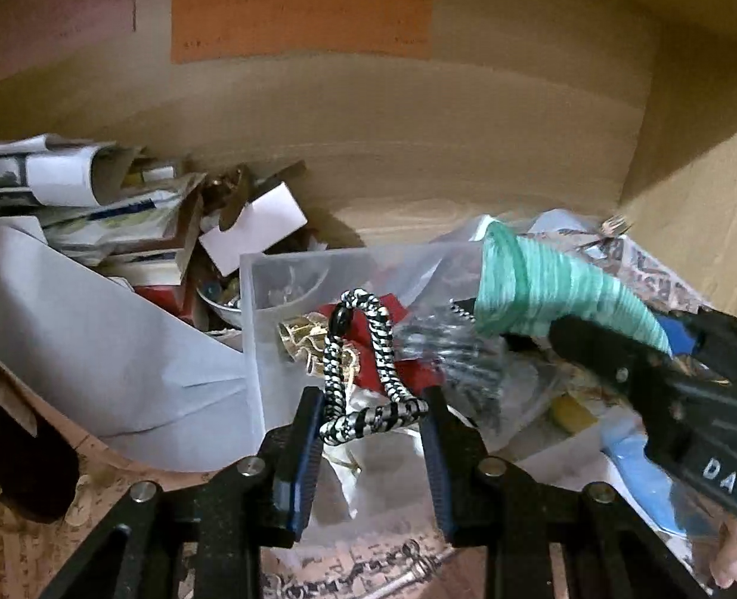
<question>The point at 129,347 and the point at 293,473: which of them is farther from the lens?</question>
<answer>point at 129,347</answer>
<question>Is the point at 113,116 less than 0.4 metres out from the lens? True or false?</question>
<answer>true</answer>
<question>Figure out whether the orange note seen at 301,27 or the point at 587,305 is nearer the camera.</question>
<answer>point at 587,305</answer>
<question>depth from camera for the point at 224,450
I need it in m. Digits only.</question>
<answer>0.188</answer>
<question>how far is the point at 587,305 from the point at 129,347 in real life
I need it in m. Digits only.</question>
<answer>0.236</answer>
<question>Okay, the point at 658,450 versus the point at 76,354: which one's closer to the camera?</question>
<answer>point at 658,450</answer>
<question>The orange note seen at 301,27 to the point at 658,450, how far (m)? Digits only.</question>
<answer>0.319</answer>
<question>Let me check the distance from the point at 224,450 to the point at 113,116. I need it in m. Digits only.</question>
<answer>0.263</answer>
